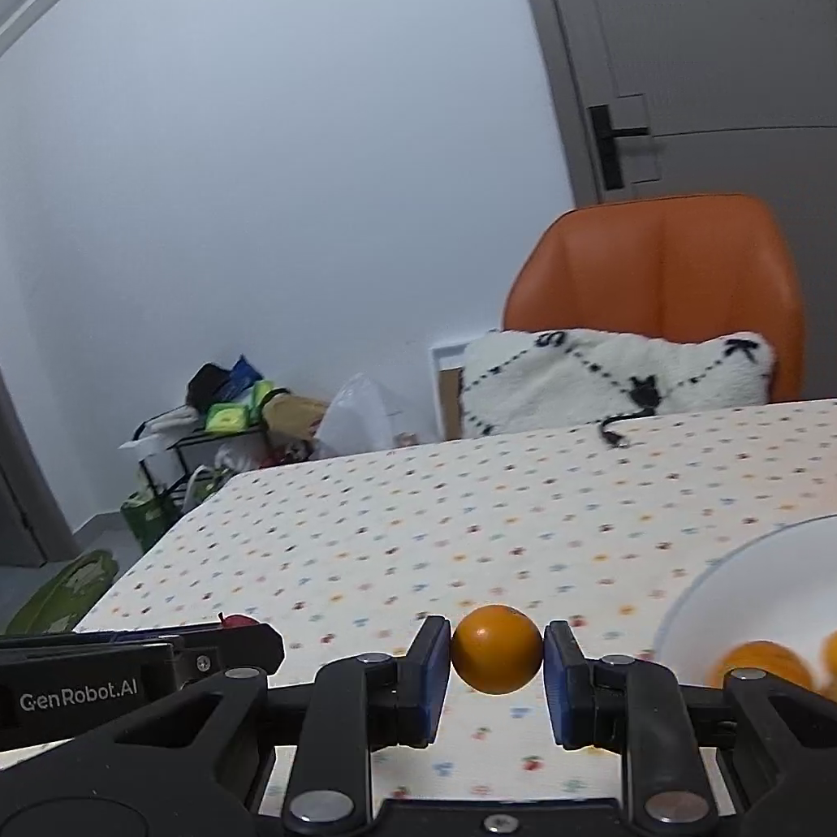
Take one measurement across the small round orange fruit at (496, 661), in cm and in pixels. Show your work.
Physical size ≈ 2.1 cm
Edges: (496, 605), (496, 694)
Size in pixels = 694 - 605 = 89 px
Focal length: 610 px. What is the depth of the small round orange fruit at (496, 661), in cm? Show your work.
Distance from the camera = focal length × physical size / size in pixels = 610 × 2.1 / 89 = 14.4 cm
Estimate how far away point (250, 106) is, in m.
1.48
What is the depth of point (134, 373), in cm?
201.1
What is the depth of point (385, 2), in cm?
128.8
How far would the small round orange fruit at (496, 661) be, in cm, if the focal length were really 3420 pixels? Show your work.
Distance from the camera = focal length × physical size / size in pixels = 3420 × 2.1 / 89 = 80.7 cm
